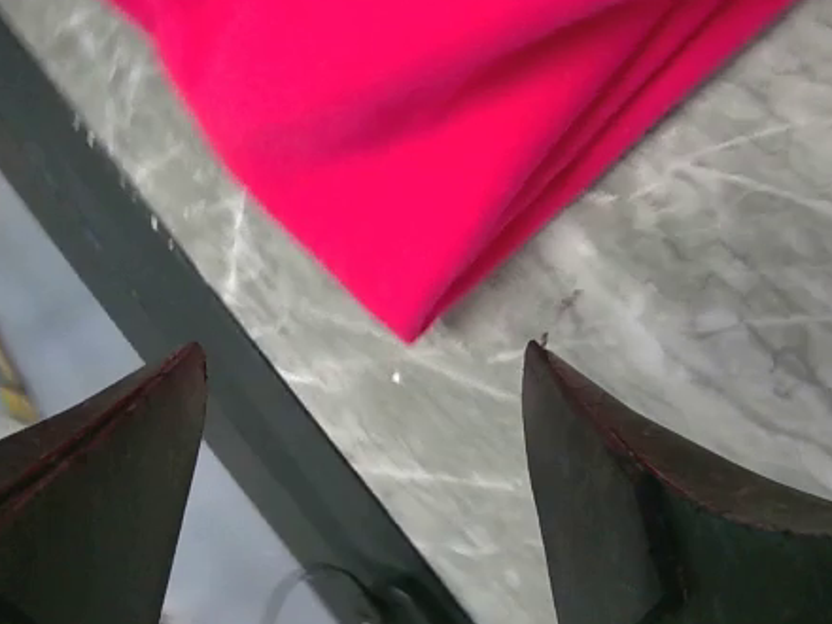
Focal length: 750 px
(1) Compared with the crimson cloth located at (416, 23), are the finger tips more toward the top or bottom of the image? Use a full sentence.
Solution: The finger tips are closer to the bottom edge than the crimson cloth located at (416, 23).
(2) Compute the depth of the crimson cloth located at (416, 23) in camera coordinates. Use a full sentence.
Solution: Along the camera's viewing axis, the crimson cloth is 15.9 cm out.
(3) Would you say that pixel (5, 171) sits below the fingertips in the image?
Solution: No.
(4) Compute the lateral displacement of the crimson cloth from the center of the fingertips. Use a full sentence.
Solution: Seen from the wrist camera, the crimson cloth is offset from the fingertips by 1.1 cm right.
